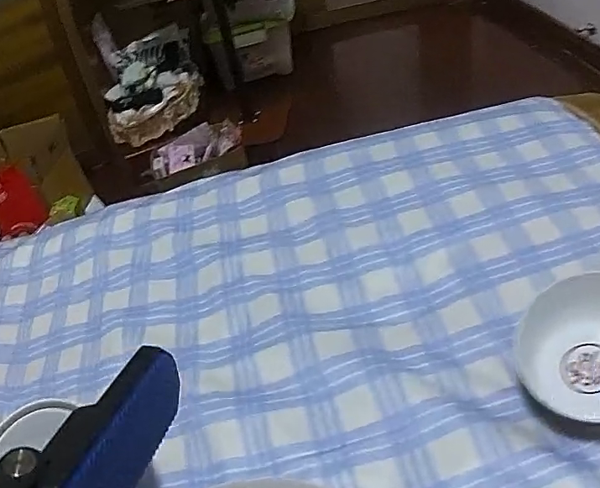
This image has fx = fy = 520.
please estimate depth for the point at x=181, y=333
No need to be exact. Estimated at 18 inches.
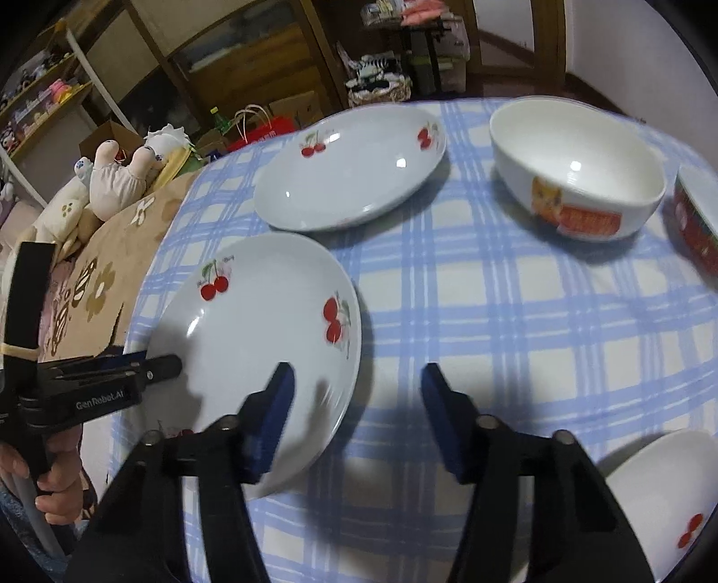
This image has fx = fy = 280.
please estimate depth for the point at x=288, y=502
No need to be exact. Estimated at 5 inches.
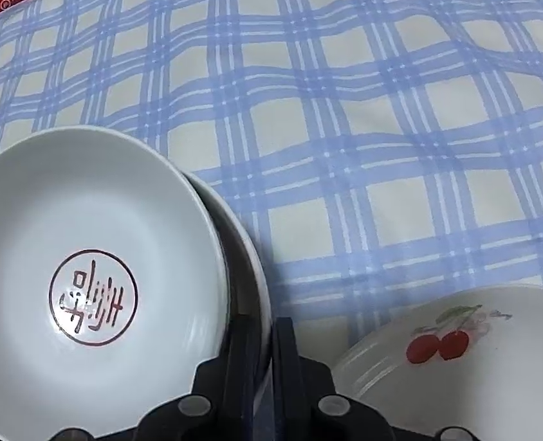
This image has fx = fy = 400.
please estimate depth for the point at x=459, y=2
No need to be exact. Estimated at 9 inches.
